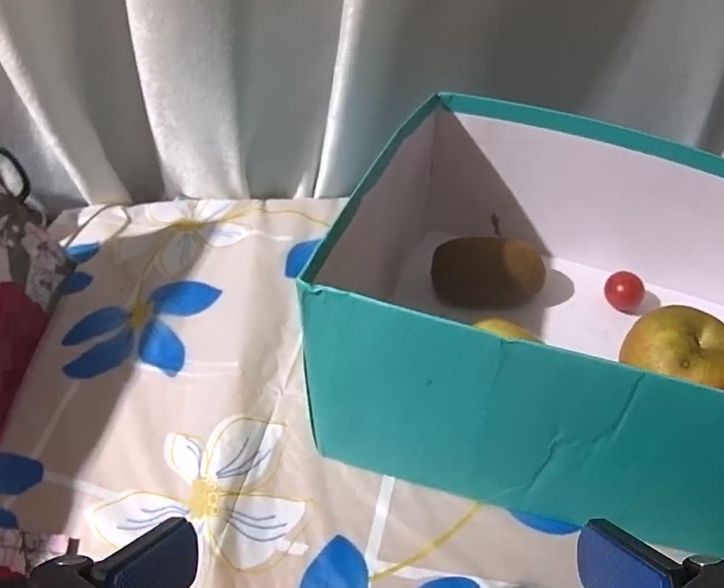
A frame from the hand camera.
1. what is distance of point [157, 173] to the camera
46cm
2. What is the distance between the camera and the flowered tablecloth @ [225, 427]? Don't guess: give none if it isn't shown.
29cm
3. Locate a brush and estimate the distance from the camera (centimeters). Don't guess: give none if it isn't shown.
none
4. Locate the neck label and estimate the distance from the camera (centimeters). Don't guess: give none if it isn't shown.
none
